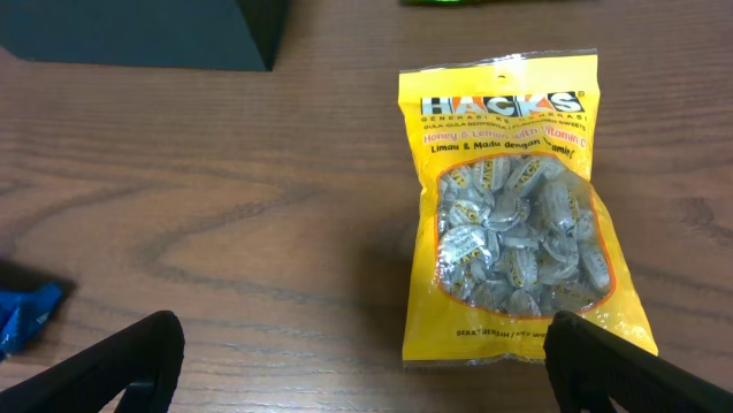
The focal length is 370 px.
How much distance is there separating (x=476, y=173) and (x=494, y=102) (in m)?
0.057

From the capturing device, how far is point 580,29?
0.258 m

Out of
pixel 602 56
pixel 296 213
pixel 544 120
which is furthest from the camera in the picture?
pixel 602 56

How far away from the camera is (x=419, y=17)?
27.2cm

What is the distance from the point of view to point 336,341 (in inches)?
7.65

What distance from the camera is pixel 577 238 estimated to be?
179 mm

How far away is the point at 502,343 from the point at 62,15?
1.043 ft

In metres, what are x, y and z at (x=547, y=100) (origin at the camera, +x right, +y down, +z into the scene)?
(0.104, -0.061, 0.215)

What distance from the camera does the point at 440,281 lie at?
17.8 centimetres

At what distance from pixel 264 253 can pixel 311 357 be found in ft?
0.207

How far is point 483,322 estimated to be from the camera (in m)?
0.174

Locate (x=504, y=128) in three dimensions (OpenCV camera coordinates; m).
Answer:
(0.073, -0.041, 0.198)

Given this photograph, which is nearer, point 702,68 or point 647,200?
point 647,200

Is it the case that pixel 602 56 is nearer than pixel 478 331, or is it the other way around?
pixel 478 331

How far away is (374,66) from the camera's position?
10.15 inches

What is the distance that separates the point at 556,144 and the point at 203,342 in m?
0.211

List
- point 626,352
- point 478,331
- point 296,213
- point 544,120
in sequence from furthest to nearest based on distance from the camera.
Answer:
point 296,213 → point 544,120 → point 478,331 → point 626,352

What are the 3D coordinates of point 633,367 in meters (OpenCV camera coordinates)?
(0.047, 0.029, 0.066)

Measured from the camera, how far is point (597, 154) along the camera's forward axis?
0.223 metres

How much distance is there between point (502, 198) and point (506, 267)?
0.109ft

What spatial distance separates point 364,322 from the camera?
0.645 feet

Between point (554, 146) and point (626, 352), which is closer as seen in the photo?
point (626, 352)

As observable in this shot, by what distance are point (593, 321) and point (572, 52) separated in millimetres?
150
